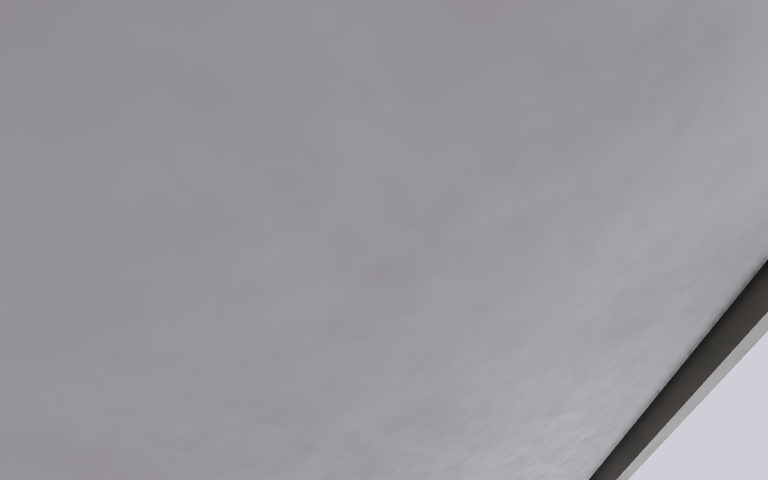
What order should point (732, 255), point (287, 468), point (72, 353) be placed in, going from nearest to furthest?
point (72, 353)
point (287, 468)
point (732, 255)

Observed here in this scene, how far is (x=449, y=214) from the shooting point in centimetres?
32.9

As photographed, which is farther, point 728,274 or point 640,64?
point 728,274

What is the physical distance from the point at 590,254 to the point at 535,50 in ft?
0.78

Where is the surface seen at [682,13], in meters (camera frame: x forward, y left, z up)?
(0.293, -0.197, 0.149)

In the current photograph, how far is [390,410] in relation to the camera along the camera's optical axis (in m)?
0.48

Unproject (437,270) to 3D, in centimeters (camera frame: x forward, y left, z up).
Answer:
(36.4, -4.4, -2.5)

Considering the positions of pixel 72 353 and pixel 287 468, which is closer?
pixel 72 353

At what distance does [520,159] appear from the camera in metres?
0.32

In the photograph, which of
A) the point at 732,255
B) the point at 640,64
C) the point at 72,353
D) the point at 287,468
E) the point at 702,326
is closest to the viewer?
the point at 72,353

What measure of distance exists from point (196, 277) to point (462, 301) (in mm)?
229

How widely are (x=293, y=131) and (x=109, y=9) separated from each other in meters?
0.10

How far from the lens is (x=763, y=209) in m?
0.51

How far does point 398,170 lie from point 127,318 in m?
0.20

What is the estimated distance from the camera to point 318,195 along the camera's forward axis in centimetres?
27.7

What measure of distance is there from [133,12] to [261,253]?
14.8 cm

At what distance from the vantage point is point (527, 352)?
51.8 cm

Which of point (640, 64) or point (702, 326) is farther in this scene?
point (702, 326)

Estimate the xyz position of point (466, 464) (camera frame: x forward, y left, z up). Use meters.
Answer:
(0.677, -0.126, -0.342)

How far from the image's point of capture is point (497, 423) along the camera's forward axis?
62.0cm

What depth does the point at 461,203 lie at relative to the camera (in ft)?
1.07

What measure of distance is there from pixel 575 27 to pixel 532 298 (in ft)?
0.85

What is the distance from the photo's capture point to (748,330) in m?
0.65
